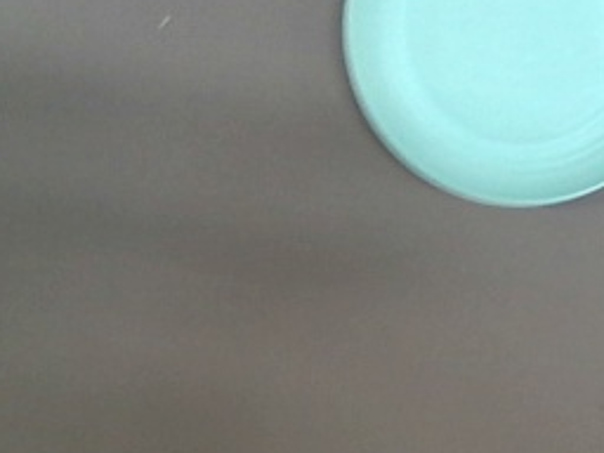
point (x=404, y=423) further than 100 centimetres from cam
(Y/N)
N
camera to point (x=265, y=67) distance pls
61.4 centimetres
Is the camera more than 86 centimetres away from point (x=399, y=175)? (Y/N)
N
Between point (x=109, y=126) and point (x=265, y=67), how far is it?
11.7 centimetres
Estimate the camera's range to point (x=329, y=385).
65.3 centimetres
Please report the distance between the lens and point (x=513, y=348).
62.0 centimetres
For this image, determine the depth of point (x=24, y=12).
64.1 centimetres
